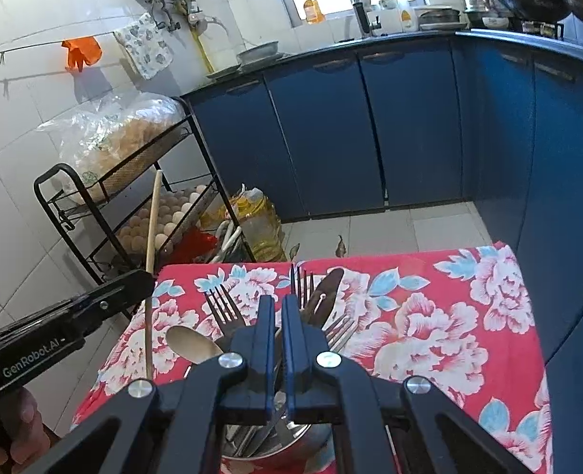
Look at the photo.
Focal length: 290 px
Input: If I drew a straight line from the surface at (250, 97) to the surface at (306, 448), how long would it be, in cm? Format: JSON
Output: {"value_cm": 119.6}
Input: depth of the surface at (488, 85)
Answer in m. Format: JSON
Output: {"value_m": 0.694}
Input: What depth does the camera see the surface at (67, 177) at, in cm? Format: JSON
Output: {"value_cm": 46.7}
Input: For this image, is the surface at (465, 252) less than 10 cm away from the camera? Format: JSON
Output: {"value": false}
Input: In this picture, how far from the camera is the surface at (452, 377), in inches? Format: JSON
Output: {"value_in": 8.9}
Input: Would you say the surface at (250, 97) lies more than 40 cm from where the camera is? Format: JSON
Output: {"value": true}
